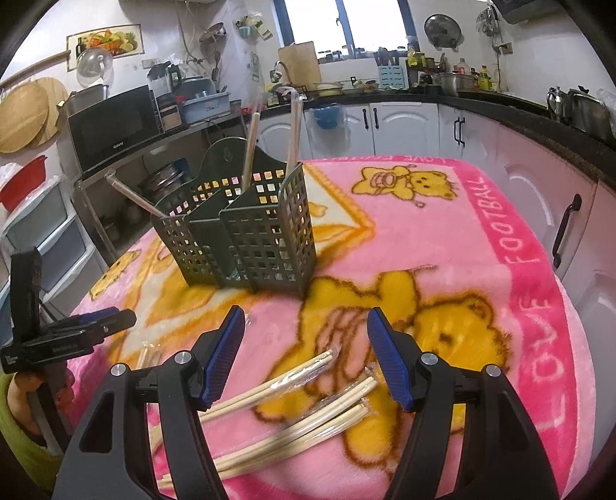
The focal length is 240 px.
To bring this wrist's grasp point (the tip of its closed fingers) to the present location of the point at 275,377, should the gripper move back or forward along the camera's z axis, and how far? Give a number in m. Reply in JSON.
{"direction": "forward", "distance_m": 0.048}

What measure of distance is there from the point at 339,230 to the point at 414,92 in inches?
62.25

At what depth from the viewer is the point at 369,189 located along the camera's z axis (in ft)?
1.397

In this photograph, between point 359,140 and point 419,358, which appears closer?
point 419,358

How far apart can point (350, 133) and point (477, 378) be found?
145.2 cm

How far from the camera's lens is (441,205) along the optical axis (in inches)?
13.36

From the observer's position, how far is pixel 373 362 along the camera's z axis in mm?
172

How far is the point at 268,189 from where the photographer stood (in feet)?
0.840

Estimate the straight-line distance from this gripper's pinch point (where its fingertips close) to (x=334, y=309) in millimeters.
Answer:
101

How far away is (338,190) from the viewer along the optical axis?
44.2 centimetres

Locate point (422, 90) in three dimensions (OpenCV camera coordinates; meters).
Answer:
(0.809, -1.118, 1.205)

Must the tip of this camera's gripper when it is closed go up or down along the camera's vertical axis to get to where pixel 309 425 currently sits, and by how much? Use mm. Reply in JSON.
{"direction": "down", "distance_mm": 85}

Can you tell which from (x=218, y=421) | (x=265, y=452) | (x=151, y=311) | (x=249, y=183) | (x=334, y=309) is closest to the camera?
(x=265, y=452)

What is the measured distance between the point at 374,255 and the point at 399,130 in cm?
122.5

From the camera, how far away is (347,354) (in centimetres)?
18.4

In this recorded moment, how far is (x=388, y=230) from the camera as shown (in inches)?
12.20

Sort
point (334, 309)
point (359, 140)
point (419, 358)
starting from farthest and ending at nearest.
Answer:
point (359, 140)
point (334, 309)
point (419, 358)

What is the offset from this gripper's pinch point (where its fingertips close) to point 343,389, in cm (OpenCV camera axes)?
(2.8, 6.9, 2.9)

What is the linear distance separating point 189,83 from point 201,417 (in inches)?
65.55

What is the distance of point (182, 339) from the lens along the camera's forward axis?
223 mm

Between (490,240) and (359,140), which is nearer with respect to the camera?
(490,240)

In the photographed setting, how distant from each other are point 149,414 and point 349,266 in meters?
0.269

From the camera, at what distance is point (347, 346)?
189 millimetres

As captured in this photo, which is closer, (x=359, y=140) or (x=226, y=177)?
(x=226, y=177)

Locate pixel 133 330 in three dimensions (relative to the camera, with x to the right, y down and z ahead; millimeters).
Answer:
(-230, 105, 241)

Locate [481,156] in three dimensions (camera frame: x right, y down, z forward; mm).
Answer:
(560, -304, 551)

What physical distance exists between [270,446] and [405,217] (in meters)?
0.330
